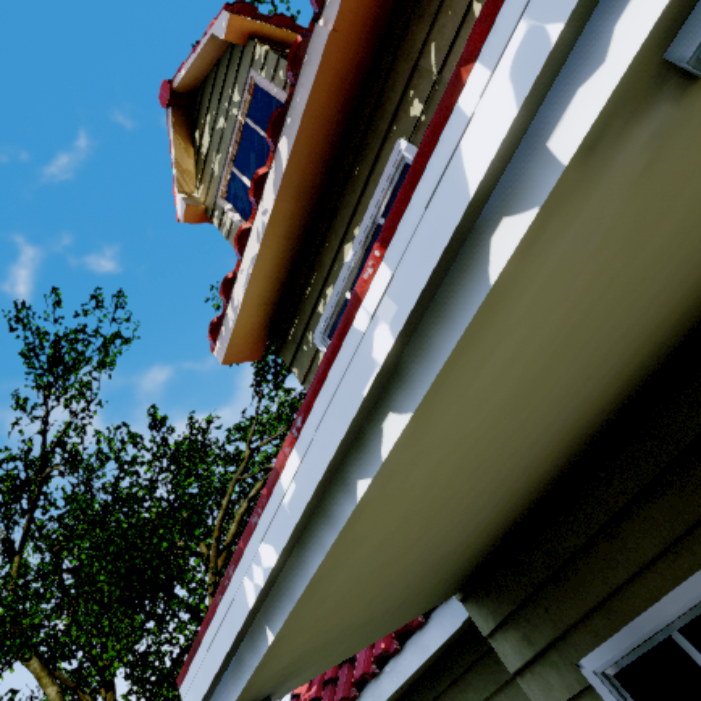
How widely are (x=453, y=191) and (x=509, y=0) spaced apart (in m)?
0.39

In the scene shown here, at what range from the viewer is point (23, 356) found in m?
16.7

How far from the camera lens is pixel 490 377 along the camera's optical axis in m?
1.58

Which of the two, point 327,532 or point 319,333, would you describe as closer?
point 327,532

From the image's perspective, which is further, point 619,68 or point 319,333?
point 319,333

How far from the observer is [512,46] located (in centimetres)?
104

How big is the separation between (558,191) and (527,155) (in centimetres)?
10

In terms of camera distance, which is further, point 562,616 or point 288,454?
point 562,616

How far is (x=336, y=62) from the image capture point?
380 centimetres

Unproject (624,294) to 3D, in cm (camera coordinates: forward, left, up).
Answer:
(176, -86, 19)

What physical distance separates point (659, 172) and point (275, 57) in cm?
461

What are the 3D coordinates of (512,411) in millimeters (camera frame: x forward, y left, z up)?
(1909, -553, -201)

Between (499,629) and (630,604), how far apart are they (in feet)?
3.18

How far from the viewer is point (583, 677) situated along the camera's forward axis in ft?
11.1

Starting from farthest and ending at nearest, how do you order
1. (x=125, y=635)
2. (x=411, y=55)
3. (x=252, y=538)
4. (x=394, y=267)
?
(x=125, y=635) → (x=411, y=55) → (x=252, y=538) → (x=394, y=267)

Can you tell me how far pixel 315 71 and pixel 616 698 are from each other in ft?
14.5

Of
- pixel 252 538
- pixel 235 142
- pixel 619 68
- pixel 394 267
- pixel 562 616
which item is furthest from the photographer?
pixel 235 142

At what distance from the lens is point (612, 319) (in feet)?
6.09

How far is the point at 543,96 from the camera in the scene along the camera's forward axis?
3.48ft

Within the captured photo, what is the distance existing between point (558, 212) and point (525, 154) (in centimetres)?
15

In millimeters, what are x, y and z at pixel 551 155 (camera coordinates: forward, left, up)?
(1077, -404, 400)

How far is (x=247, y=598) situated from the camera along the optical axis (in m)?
2.13

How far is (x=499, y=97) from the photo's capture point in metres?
1.07
